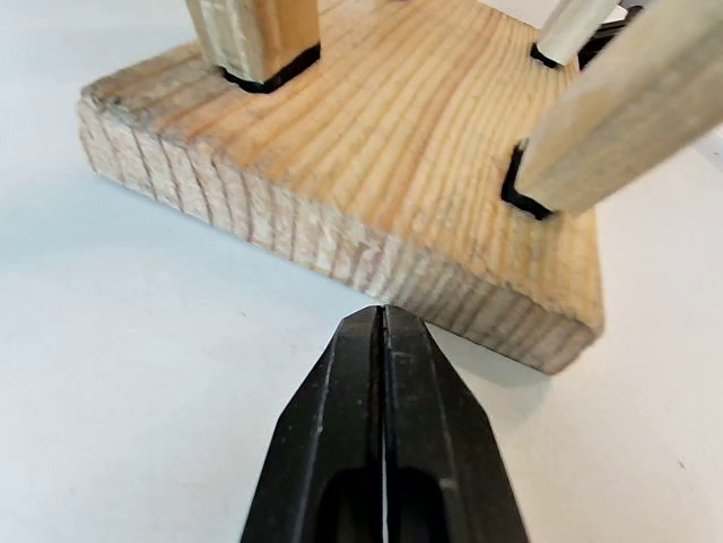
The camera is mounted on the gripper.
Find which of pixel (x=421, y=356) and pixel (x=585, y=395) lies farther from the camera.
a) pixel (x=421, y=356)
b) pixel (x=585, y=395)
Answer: b
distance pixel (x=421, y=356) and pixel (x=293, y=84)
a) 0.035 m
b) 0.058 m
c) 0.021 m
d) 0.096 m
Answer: d
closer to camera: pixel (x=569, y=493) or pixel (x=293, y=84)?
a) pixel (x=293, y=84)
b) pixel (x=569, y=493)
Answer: b
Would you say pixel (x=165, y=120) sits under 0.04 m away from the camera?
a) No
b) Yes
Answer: a
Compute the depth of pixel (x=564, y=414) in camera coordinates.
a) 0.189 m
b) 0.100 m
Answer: b
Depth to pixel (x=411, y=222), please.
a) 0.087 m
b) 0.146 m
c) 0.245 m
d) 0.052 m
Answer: a
